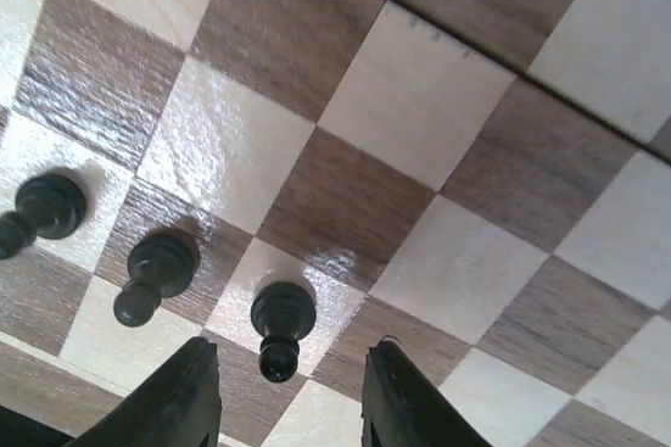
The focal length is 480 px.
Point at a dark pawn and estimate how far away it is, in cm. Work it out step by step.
Location: (283, 307)
Edges: (258, 332), (308, 332)
Size in the image = 308 - 258 = 50 px
True size ≈ 1.2 cm
Distance = focal length × true size / size in the image = 480 × 1.2 / 50 = 11.5 cm
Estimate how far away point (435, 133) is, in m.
0.100
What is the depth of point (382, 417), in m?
0.082
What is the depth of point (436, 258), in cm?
11.0
